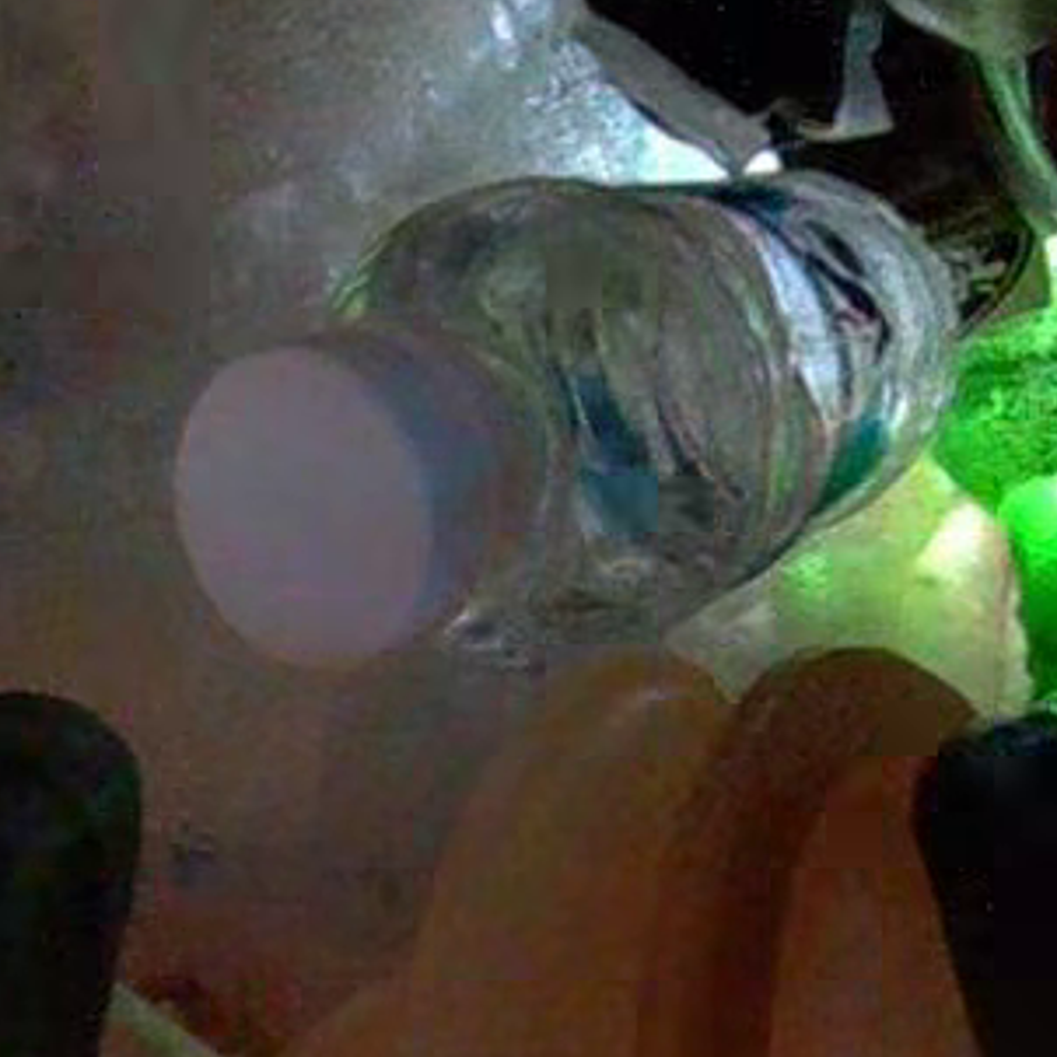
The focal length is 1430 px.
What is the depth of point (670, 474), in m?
0.161
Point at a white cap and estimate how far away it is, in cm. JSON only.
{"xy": [344, 491], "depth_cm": 12.9}
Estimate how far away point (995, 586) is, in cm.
33.9
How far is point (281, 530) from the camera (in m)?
0.133
